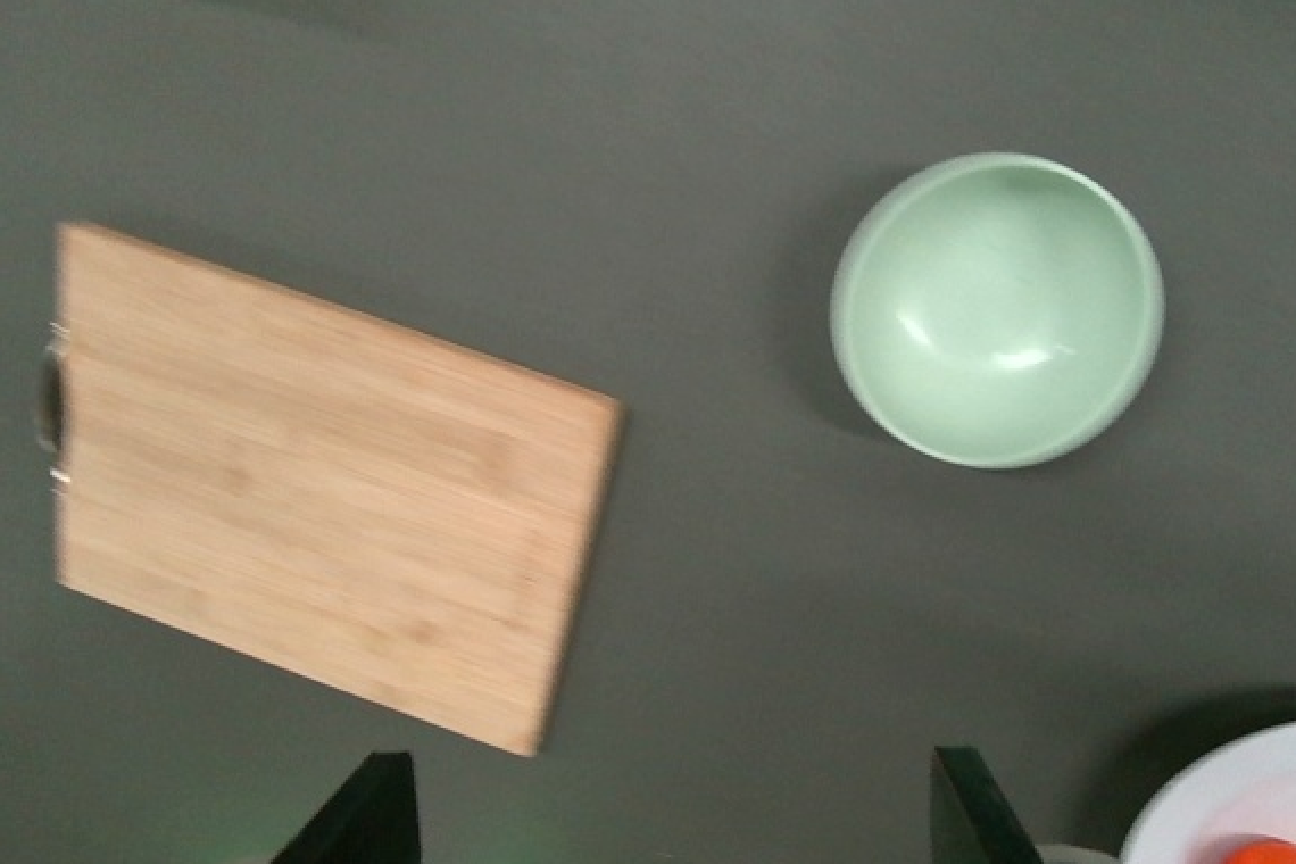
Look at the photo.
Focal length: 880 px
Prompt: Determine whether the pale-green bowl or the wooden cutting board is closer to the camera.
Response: The pale-green bowl

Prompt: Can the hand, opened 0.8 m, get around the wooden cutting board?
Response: Yep

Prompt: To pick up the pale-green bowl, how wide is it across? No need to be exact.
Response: About 0.14 m

